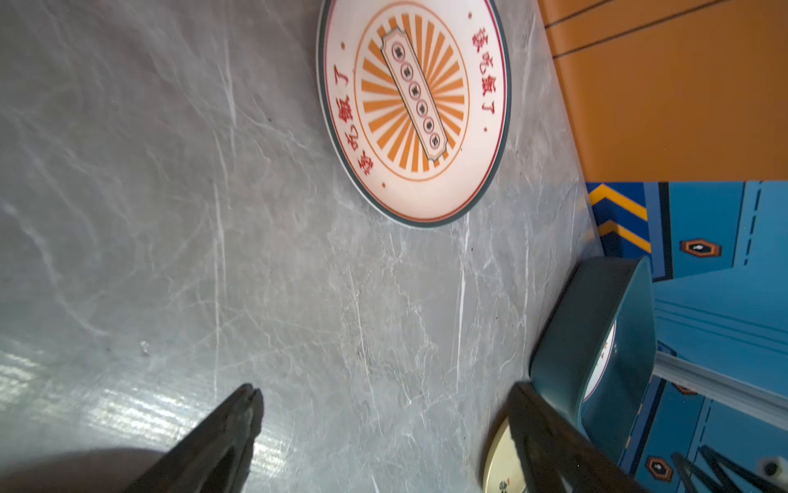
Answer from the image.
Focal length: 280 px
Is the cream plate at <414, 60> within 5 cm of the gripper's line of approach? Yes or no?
no
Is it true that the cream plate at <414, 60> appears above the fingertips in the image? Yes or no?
yes
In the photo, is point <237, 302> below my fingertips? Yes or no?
no
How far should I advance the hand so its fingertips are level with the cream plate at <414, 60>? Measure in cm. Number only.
17.2
